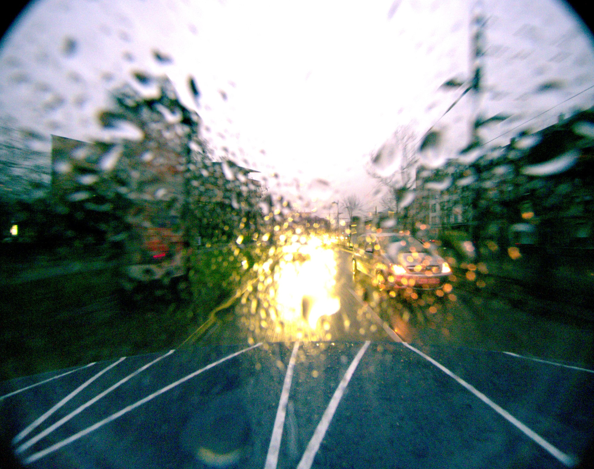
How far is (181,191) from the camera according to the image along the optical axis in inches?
178

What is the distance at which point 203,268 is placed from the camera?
31.2ft

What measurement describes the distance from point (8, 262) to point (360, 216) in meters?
47.0

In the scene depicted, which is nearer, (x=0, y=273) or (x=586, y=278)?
(x=586, y=278)

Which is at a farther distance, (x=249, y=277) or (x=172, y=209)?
(x=249, y=277)

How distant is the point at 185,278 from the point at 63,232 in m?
20.7

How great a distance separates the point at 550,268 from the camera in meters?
4.61

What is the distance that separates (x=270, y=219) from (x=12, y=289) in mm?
32904

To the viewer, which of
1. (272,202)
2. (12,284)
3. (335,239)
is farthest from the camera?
(335,239)

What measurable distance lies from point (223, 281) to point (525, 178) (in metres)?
50.6

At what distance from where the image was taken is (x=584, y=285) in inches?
149

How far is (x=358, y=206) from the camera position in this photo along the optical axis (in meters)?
23.2

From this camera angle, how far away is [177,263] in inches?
177

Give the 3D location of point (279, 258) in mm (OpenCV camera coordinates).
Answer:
(-1397, 1580, 15316)

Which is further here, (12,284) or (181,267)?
(12,284)

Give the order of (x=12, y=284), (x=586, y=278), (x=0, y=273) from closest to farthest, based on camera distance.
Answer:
(x=586, y=278)
(x=12, y=284)
(x=0, y=273)

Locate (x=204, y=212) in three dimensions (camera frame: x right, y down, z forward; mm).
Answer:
(-14731, -3811, 32790)

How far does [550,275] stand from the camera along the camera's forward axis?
462 centimetres

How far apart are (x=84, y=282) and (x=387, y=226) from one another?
14.9m

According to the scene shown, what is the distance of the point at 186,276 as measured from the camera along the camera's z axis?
4.63 metres

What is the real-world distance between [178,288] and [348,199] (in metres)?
22.1

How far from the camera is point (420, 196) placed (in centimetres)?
6568

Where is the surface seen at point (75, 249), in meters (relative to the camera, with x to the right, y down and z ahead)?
(-12.33, 0.71, 11.55)
